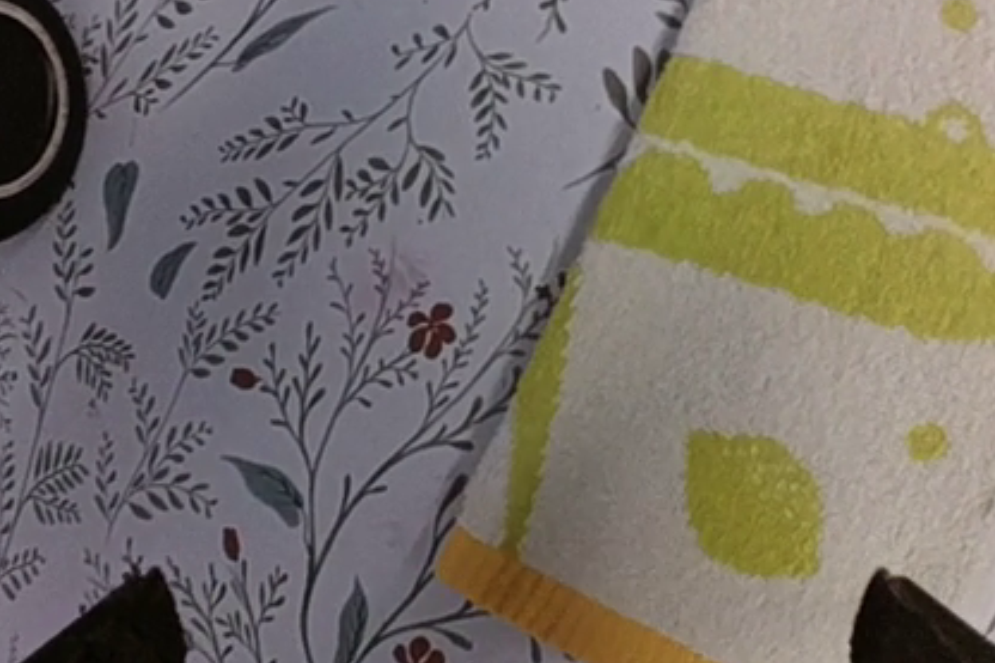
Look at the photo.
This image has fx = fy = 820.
**Is there more horizontal room between the towel seen at (826,343) and the left edge of the photo than between it and the right edge?**
yes

**If the towel seen at (826,343) were slid sideways to the farther side edge of the photo, which edge would it reach, left or right?**
left

